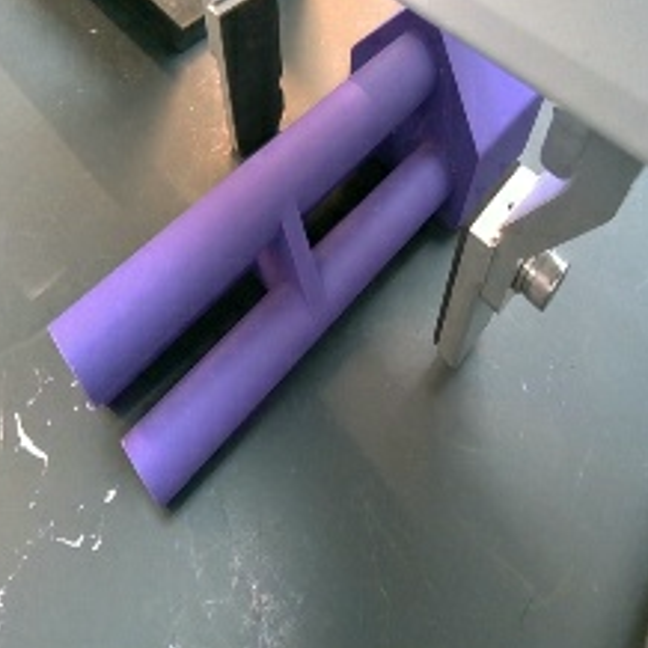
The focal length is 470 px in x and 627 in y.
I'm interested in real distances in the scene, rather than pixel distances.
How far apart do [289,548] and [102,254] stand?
0.293 ft

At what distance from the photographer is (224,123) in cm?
17.2

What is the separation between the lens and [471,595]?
0.111 meters

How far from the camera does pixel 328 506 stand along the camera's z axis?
0.385 ft

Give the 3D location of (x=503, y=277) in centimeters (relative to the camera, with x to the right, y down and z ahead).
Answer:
(4.5, -0.9, 11.4)

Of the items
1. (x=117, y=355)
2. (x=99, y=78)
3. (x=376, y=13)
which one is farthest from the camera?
(x=376, y=13)

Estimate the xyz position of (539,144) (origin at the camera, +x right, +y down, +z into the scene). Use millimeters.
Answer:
(84, -53, 178)

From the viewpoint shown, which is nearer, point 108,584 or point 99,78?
point 108,584

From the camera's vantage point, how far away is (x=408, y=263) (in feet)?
0.494

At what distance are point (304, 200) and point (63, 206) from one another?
0.295 ft

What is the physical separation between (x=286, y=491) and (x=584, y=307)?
0.340ft

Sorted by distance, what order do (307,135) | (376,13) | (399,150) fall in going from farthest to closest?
(376,13) > (399,150) > (307,135)

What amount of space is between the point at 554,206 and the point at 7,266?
15.2 centimetres

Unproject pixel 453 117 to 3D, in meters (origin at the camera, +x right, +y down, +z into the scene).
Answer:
(0.038, -0.045, 0.133)

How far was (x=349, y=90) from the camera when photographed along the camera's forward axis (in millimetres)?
119

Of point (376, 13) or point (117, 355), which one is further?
point (376, 13)

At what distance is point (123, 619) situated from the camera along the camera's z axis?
0.341 feet

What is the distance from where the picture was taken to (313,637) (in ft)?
0.345

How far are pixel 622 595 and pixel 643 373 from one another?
5.2 centimetres

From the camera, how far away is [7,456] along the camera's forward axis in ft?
0.384

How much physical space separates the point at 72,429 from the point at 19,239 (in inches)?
2.21

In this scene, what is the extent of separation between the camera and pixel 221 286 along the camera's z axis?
0.105 meters

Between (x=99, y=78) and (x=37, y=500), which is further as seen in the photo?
(x=99, y=78)
